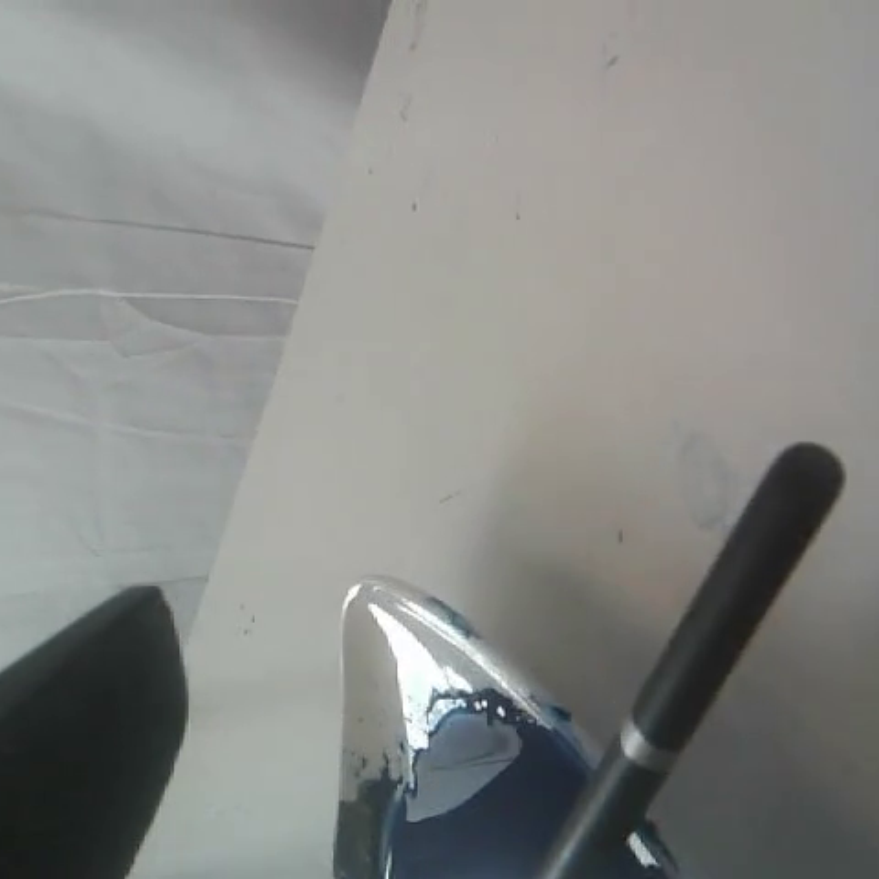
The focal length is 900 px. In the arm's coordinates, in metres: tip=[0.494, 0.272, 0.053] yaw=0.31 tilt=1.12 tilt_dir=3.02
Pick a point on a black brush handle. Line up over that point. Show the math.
Black brush handle: at (793, 499)
Spot straight below the gripper: (823, 621)
Error right in the picture ~ 0.027 m (measured parallel to the ground, though from here the point appears left of the landing spot)
Error up in the picture ~ 0.022 m
Picture right, in the arm's axes = (cos(yaw), sin(yaw)) = (cos(0.31), sin(0.31)) = (0.952, 0.305)
Picture up, in the arm's axes = (-sin(yaw), cos(yaw)) = (-0.305, 0.952)
Move = error right * picture right + error up * picture up = 0.027 * (0.952, 0.305) + 0.022 * (-0.305, 0.952) = (0.019, 0.029) m
Target = tip + move = (0.494, 0.272) + (0.019, 0.029) = (0.513, 0.301) m
Distance to move = sqrt(0.019**2 + 0.029**2) = 0.035 m
Lined up already (within 0.02 m)? 0.035 >= 0.02, so no
